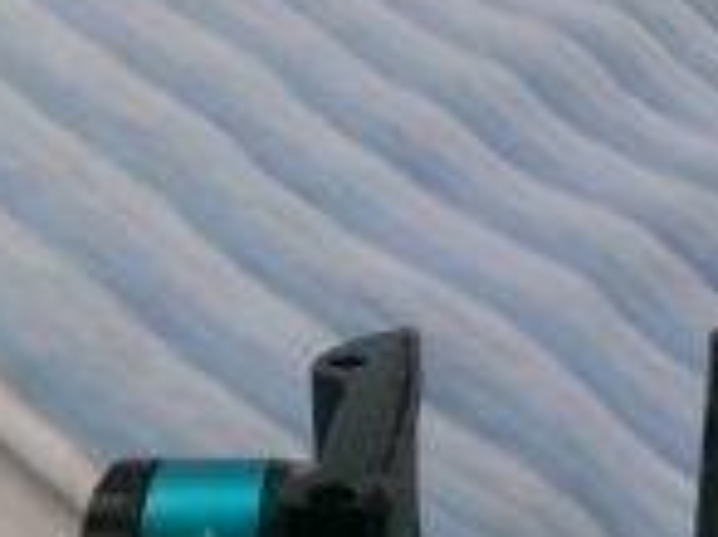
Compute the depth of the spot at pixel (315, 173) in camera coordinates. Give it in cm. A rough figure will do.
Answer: I'd estimate 19cm.
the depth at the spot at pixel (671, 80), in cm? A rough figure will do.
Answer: Around 23cm.
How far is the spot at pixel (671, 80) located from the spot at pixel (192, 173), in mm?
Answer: My estimate is 105mm.
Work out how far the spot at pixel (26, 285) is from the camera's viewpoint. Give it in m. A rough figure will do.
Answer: The spot at pixel (26, 285) sits about 0.16m away.
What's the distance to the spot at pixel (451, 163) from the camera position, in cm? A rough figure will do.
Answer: Somewhere near 20cm.
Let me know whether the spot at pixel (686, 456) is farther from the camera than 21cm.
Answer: nope
